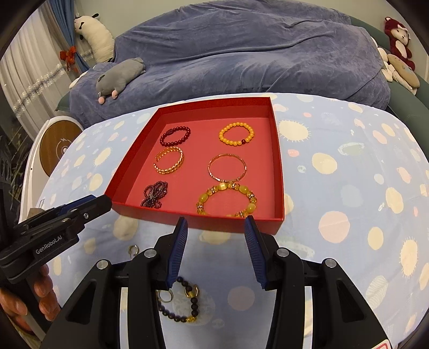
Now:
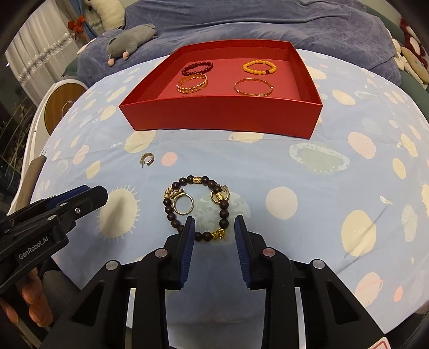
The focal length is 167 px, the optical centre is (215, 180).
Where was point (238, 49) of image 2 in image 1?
[215, 110]
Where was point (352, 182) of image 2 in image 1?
hidden
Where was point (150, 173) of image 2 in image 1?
hidden
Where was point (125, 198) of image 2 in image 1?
hidden
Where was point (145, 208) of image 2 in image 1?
hidden
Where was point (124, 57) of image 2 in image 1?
[113, 96]
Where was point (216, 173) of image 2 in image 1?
[189, 273]
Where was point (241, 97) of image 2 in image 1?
[203, 216]
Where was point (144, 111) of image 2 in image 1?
[124, 208]
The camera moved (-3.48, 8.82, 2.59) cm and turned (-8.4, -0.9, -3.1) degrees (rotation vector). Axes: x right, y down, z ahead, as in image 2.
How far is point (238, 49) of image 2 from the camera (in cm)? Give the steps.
In image 1: (215, 110)
Lens distortion: too large to triangulate
Depth by eye ≈ 27.2 cm
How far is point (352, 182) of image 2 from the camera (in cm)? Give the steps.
In image 1: hidden, so can't triangulate
Depth by eye ≈ 13.1 cm
